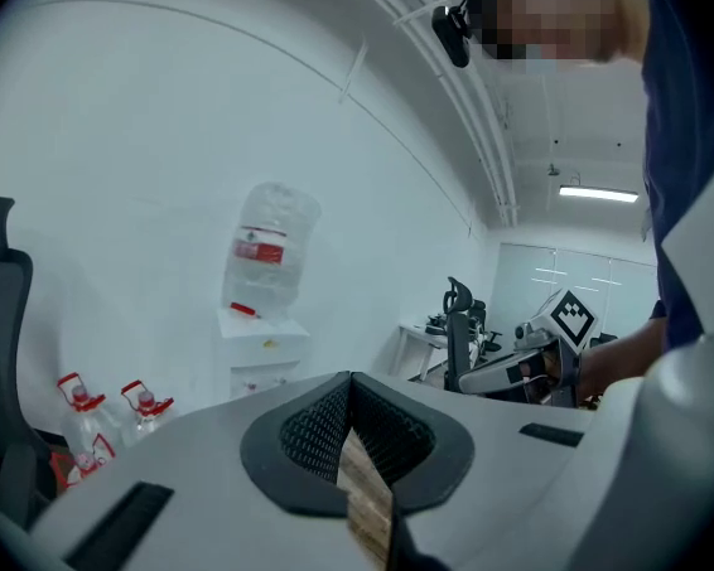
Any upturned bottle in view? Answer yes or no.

Yes

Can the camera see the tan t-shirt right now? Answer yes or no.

No

